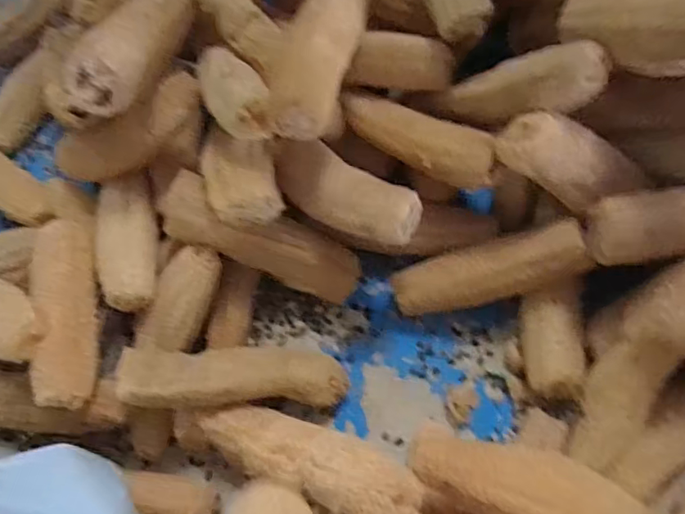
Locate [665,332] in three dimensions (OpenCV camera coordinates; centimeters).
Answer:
(29.0, 6.8, 48.0)

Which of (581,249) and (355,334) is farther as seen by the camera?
(355,334)

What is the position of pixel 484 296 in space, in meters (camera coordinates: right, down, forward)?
(0.161, 0.045, 0.611)

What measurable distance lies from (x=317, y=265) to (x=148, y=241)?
0.638 feet

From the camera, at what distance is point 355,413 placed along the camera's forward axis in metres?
0.627

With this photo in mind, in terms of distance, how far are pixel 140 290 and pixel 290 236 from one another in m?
0.175

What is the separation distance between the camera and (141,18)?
59.6 cm

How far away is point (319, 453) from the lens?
506 mm

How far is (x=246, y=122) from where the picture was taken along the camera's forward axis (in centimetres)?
55.5

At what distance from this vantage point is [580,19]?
528mm

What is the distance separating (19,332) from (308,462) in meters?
0.300

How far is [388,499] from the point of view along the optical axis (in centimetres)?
44.5

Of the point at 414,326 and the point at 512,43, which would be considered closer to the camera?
the point at 414,326

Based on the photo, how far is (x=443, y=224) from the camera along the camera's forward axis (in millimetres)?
713

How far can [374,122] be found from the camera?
25.11 inches

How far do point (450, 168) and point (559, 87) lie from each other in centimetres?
13.2

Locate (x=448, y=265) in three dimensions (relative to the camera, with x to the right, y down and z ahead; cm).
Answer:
(12.2, 1.0, 62.2)

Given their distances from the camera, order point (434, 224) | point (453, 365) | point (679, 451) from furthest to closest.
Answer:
1. point (434, 224)
2. point (453, 365)
3. point (679, 451)

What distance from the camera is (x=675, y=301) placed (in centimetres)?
47.3

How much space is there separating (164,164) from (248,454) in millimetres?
364

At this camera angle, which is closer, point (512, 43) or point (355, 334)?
point (355, 334)

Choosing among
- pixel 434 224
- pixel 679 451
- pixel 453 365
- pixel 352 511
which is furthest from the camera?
pixel 434 224

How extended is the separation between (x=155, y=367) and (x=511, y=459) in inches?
13.72
